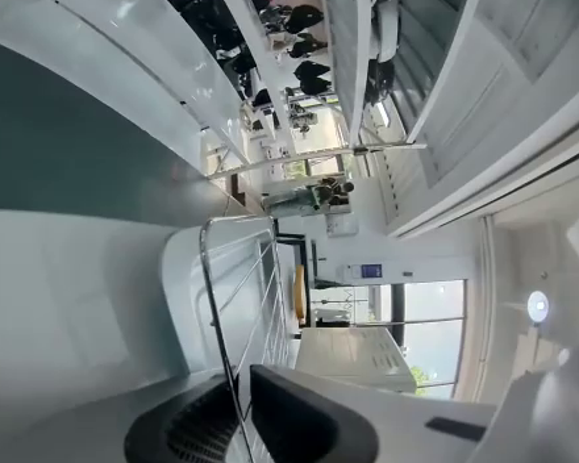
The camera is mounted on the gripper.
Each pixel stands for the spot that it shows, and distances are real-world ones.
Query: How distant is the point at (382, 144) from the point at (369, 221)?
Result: about 3.07 meters
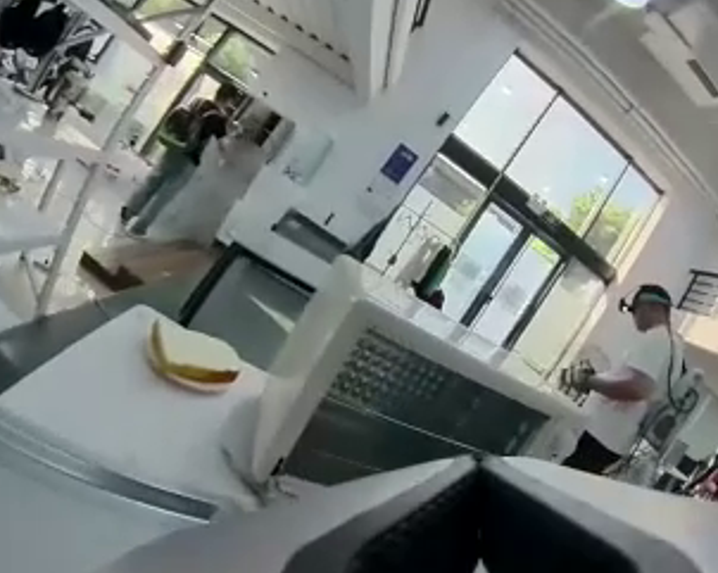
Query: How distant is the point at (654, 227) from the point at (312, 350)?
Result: about 5.62 meters
